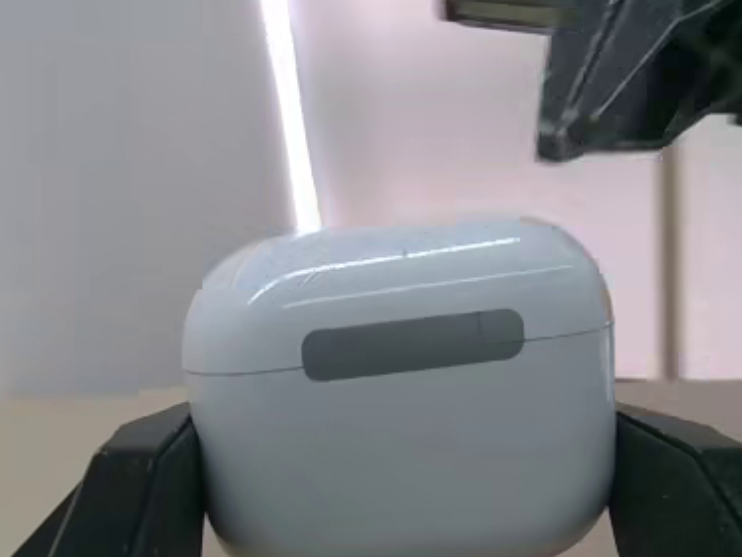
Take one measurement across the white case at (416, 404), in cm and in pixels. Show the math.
Real size ≈ 4.9 cm
Opposite edges: (194, 423), (611, 388)
Size in pixels = √((611 - 194)² + (423 - 388)²) = 418 px
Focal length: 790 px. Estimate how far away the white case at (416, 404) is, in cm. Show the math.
Distance = focal length · real size / size in pixels = 790 · 4.9 / 418 = 9.3 cm
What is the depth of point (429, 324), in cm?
8.7
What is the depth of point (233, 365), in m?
0.088
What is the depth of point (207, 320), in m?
0.089
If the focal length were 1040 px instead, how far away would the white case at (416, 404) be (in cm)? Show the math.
Distance = focal length · real size / size in pixels = 1040 · 4.9 / 418 = 12.2 cm
